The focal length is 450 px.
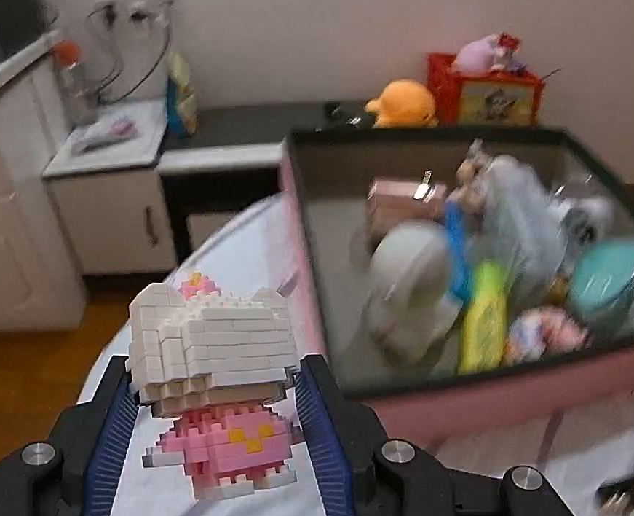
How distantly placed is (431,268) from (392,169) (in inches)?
6.46

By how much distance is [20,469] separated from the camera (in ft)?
0.195

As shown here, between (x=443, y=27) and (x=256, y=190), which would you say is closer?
(x=256, y=190)

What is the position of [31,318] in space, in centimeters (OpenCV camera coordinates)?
(-78.7, 17.7, 106.2)

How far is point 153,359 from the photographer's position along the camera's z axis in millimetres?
97

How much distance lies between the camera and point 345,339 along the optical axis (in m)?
0.258

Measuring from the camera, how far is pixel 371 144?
357 millimetres

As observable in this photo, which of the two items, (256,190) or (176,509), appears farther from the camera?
(256,190)

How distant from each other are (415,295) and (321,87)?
121.6 cm

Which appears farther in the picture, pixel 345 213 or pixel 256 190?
pixel 256 190

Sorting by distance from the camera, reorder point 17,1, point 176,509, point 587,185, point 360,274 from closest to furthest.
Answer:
point 176,509 → point 360,274 → point 587,185 → point 17,1

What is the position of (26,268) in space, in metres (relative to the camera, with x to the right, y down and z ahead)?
(-0.716, 0.029, 0.948)

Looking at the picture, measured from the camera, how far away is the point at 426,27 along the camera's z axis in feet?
4.044

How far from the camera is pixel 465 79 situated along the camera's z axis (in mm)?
1138

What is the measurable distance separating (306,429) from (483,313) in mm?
183

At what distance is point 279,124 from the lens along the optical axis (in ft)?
3.944

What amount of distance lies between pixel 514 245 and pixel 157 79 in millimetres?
1216

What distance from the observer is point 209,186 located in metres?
1.067

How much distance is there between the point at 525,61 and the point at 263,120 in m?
0.954

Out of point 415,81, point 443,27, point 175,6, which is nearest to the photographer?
point 175,6

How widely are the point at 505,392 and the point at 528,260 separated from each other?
9.6 cm

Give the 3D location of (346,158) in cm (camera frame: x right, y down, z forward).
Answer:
(2.6, -7.9, 35.8)

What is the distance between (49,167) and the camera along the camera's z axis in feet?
3.162
